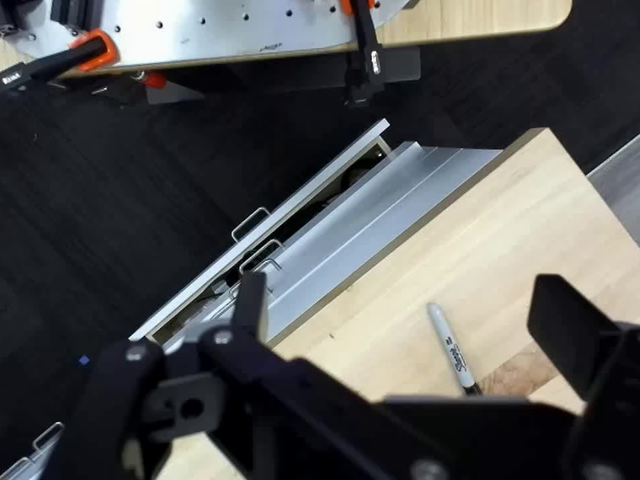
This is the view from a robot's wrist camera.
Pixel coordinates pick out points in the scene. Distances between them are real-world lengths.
Going straight from pixel (114, 391) to pixel (19, 323) covers 1554 millimeters.
Pixel (209, 420) lies at a distance from pixel (197, 458) of about 425 millimeters.
Of pixel (441, 344) and pixel (209, 420), the camera is closer to pixel (209, 420).
